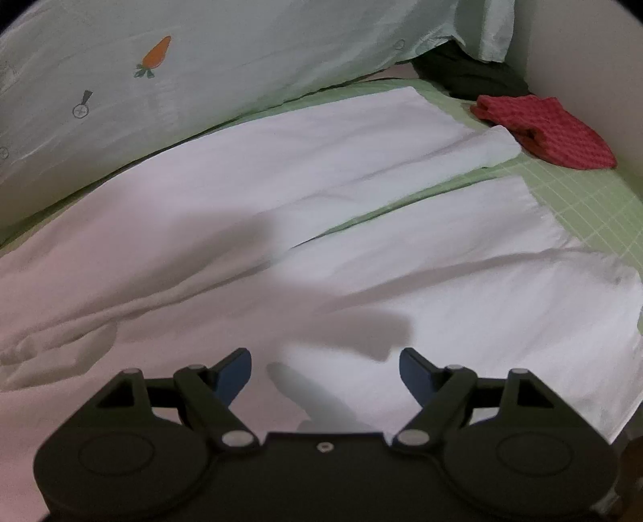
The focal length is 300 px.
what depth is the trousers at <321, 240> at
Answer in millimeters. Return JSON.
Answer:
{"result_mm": 237}
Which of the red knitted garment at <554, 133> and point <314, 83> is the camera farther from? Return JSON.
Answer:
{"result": "point <314, 83>"}
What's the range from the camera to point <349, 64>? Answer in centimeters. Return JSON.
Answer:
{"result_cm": 42.0}
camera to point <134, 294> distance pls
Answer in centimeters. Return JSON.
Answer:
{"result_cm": 21.4}
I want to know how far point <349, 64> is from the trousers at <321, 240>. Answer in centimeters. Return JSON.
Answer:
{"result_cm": 39.2}
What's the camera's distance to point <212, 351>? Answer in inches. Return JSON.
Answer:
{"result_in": 7.1}
